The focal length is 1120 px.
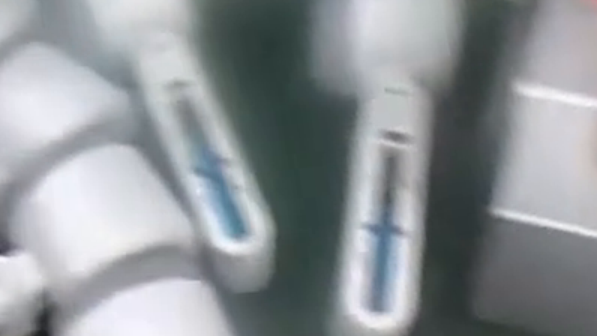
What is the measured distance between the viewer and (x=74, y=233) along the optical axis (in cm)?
38.6

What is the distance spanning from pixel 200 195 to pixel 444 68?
0.110 m

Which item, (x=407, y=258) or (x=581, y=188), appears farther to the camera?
(x=407, y=258)

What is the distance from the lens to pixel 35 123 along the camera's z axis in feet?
1.415

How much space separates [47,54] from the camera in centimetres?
43.2

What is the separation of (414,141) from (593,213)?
0.265 ft

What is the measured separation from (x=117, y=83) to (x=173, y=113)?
3.0 centimetres

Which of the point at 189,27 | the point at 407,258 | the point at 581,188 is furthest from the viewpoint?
the point at 189,27

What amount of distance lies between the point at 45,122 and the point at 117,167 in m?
0.044

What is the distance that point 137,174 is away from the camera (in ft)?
1.354

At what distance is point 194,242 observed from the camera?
0.410m

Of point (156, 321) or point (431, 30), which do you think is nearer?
point (156, 321)

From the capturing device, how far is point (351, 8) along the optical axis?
1.427 feet

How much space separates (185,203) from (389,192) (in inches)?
2.93

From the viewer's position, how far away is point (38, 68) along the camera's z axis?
16.97 inches

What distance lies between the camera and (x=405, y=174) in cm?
41.7

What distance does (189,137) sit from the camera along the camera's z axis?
0.425 meters

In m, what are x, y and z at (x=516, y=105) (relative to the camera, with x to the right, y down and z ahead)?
(0.072, -0.021, 0.382)

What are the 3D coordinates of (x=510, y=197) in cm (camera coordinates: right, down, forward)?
(6.7, 0.9, 36.8)

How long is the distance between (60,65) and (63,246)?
0.084 m

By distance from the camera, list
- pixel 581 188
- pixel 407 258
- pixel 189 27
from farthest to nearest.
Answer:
1. pixel 189 27
2. pixel 407 258
3. pixel 581 188

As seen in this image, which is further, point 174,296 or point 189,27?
point 189,27

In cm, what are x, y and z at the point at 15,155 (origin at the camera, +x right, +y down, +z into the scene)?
(-11.0, -0.5, 42.9)
